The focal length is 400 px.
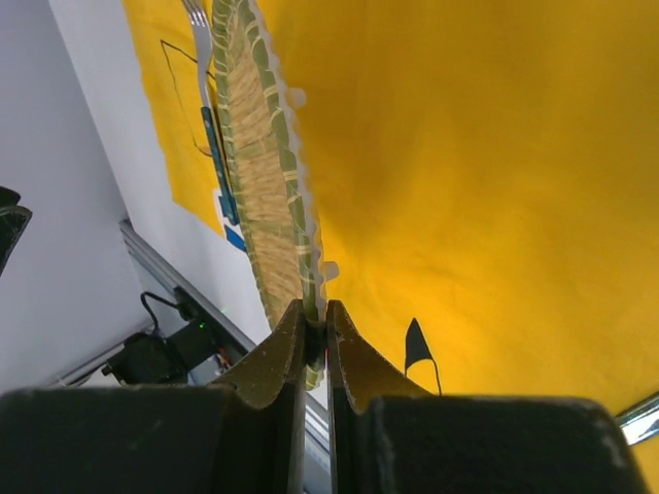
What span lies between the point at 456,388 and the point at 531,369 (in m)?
0.07

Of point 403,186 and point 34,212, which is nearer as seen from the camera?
point 403,186

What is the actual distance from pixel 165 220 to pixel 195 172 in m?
0.18

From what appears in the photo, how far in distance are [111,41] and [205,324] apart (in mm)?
394

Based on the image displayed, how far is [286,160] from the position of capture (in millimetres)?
121

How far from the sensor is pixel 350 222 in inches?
10.47

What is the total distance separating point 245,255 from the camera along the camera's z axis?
41.8 cm

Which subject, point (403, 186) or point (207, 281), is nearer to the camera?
point (403, 186)

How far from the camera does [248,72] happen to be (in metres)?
0.18

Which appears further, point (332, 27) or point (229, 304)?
point (229, 304)

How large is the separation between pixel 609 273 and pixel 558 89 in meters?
0.08

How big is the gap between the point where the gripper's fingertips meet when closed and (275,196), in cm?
7.7

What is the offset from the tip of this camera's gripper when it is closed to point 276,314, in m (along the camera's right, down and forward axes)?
(-0.028, 0.018, 0.094)

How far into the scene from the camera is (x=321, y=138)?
0.809 ft

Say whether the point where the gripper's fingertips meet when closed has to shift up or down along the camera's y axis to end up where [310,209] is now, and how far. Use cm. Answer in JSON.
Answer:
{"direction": "up", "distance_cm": 3.3}

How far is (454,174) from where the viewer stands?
0.19 m

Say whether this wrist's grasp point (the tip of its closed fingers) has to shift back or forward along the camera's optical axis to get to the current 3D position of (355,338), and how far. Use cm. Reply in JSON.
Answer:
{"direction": "back", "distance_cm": 4.5}

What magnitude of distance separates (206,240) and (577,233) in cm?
39.9

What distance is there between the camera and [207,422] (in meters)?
0.03

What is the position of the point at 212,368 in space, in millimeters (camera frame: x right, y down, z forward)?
(-208, 211, 717)

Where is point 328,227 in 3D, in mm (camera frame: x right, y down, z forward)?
(0, -16, 286)

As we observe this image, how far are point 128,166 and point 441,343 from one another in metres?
0.49

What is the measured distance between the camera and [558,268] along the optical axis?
179 millimetres

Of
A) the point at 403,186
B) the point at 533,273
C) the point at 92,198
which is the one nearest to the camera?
the point at 533,273

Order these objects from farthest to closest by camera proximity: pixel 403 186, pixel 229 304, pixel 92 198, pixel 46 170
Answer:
pixel 92 198, pixel 46 170, pixel 229 304, pixel 403 186

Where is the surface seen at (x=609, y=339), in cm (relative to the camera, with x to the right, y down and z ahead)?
(12.5, 4.0, 17.9)

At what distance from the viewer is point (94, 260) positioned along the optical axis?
771 millimetres
